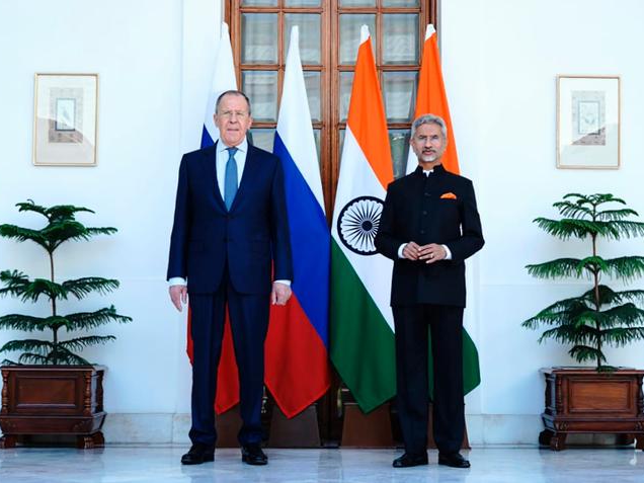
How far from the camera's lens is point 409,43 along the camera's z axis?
5.73 m

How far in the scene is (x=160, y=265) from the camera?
18.1 ft

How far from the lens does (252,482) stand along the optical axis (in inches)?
152

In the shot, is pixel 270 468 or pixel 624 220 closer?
pixel 270 468

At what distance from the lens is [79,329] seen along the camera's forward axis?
5.44 m

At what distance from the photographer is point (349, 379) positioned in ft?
16.8

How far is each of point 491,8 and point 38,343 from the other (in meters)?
3.05

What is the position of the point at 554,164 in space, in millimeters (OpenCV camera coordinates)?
(1286, -426, 5555)

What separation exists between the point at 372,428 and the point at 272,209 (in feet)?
4.58

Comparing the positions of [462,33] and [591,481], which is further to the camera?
[462,33]

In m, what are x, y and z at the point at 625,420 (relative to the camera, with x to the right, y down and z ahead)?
(1.52, 0.90, 5.04)

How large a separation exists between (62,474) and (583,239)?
2988mm

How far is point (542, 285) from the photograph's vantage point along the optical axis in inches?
217

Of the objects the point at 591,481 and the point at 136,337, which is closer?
the point at 591,481

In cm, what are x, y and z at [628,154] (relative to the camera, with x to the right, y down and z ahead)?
(170, -48, 557)

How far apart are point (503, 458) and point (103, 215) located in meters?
2.49

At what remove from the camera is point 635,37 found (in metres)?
5.61

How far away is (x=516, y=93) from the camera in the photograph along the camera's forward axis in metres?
5.59

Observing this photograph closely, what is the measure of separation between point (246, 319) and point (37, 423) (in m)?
1.38

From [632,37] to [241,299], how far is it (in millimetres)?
2785

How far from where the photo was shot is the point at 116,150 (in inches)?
219
